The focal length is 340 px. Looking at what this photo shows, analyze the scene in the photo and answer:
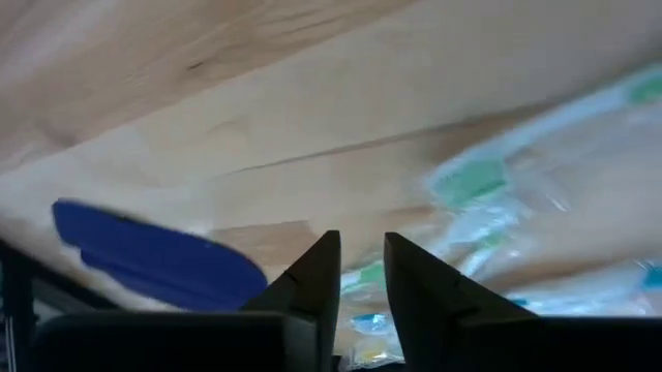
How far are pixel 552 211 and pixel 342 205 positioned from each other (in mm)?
91

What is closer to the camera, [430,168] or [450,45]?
[450,45]

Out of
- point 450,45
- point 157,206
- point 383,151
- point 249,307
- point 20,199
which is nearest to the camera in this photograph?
point 249,307

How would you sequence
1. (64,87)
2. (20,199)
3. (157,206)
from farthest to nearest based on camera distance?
(20,199) → (157,206) → (64,87)

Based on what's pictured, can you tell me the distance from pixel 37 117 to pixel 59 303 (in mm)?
352

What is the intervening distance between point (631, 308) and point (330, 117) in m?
0.181

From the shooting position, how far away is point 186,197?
20.6 centimetres

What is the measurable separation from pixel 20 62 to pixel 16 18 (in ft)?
0.091

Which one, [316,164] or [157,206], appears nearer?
[316,164]

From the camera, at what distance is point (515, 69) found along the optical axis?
10.0 cm

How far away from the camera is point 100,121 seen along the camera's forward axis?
0.568 feet

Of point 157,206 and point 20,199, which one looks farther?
point 20,199

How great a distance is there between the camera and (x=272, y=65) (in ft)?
0.397

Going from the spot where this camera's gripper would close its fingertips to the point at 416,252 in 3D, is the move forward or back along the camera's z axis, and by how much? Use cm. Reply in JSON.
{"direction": "back", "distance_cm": 2.1}

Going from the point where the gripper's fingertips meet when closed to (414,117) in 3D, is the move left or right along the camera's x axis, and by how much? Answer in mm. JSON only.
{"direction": "right", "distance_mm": 19}

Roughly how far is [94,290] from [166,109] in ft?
1.396

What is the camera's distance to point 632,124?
102mm

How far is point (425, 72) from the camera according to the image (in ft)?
0.353

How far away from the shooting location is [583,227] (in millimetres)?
138

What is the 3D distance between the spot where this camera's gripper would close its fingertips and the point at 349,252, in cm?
9.6

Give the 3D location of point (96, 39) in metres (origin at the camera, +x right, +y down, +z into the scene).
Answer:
(-0.094, -0.060, 0.134)

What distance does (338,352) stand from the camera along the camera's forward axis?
37.1 cm

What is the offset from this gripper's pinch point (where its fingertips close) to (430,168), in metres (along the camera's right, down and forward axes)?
(0.030, -0.026, 0.028)

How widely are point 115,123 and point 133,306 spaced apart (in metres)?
0.393

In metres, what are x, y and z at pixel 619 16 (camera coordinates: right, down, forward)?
(0.072, -0.043, 0.084)

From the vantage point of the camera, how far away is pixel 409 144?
131mm

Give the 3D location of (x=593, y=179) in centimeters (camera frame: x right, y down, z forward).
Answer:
(9.5, -0.3, 12.0)
